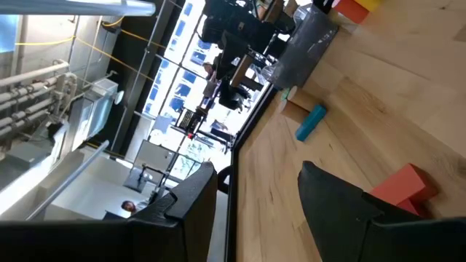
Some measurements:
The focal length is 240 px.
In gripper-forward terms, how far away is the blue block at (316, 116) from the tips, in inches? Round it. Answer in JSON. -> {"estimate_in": 11}
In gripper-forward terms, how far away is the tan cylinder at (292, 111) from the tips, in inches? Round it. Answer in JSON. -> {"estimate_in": 14}
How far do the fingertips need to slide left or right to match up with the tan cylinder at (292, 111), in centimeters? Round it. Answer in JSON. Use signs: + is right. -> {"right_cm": 10}
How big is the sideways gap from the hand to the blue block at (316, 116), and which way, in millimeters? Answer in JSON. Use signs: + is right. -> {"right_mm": 127}
